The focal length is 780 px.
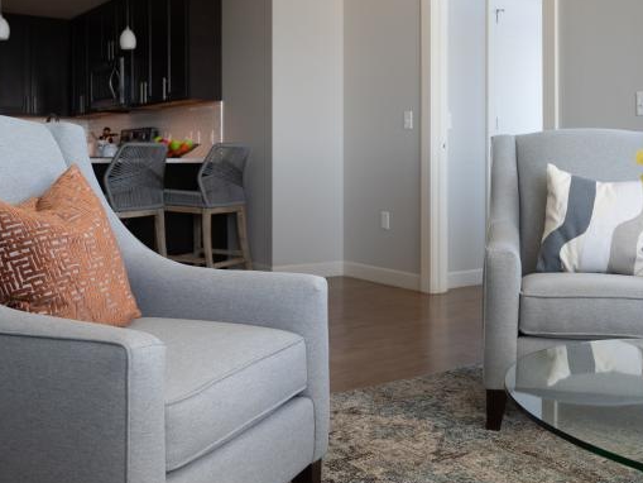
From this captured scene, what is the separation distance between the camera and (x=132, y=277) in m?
1.94

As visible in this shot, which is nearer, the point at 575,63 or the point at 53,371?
the point at 53,371

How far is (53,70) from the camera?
26.7 feet

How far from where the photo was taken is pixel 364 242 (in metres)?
5.63

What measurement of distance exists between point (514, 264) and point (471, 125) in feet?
10.7

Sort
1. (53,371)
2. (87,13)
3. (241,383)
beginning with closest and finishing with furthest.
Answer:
(53,371), (241,383), (87,13)

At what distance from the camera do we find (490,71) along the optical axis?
5.44 m

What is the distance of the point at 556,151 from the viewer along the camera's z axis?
287cm

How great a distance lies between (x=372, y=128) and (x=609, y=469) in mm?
3785

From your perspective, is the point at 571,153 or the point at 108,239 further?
the point at 571,153

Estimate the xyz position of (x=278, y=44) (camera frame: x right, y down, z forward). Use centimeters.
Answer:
(-30, -138, 546)

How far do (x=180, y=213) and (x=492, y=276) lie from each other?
4.13 m

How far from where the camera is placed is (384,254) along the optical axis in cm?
544

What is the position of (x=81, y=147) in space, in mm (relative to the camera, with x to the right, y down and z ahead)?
(-628, -246, 2029)

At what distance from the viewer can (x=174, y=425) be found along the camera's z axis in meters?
1.23

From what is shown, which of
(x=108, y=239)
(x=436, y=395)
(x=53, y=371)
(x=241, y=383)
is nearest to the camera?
(x=53, y=371)

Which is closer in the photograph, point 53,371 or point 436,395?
point 53,371

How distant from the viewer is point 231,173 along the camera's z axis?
18.2ft

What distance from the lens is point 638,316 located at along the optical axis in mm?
2252

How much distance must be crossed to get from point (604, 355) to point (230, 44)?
4.91 meters

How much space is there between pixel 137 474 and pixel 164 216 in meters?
4.98

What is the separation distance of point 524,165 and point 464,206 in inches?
99.2

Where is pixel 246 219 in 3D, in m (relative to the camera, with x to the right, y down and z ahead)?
(-0.57, -0.17, 5.91)
